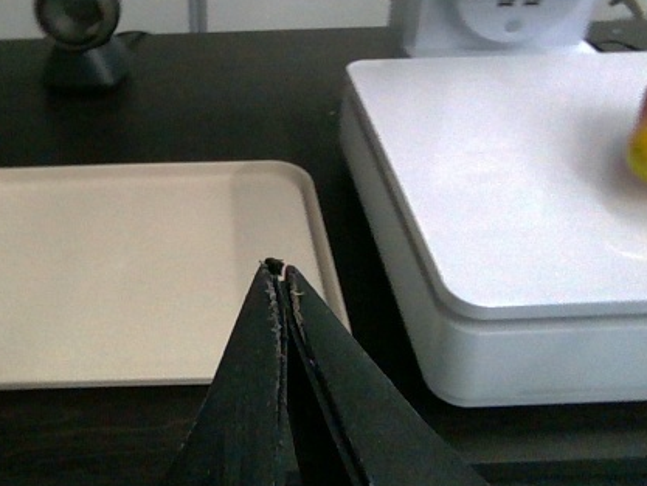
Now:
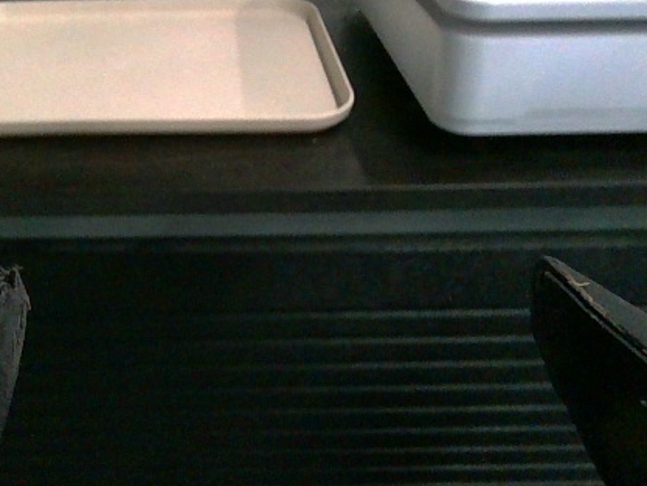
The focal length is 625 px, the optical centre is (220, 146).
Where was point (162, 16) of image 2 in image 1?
[157, 185]
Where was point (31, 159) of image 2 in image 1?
[36, 429]
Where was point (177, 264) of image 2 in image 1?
out of view
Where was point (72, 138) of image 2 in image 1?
[74, 394]
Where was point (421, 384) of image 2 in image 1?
out of view
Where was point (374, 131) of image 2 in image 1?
hidden
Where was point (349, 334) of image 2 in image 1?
out of view
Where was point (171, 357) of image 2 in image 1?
out of view
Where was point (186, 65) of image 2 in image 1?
[184, 271]
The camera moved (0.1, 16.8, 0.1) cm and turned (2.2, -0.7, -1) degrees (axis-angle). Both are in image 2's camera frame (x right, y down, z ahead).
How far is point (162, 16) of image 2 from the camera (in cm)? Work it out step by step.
In image 1: (157, 185)
Lens distortion: small
With the camera's turn undone = (157, 185) rotated by (-2.2, 0.7, 1) degrees = (164, 208)
Disparity in y = 208 − 16 = 192 px
Pixels from centre = 208 − 146 = 62 px
Depth = (focal length × move down − pixels from centre × move ahead) / disparity = (625 × 16.8 − 62 × 0.1) / 192 = (10500 − 6.2) / 192 = 10493.8 / 192 = 54.7 cm
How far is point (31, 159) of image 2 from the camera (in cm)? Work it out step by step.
In image 1: (36, 429)
Lens distortion: small
With the camera's turn undone = (36, 429) rotated by (-2.2, 0.7, 1) degrees = (36, 454)
Disparity in y = 454 − 159 = 295 px
Pixels from centre = 454 − 146 = 308 px
Depth = (focal length × move down − pixels from centre × move ahead) / disparity = (625 × 16.8 − 308 × 0.1) / 295 = (10500 − 30.8) / 295 = 10469.2 / 295 = 35.5 cm
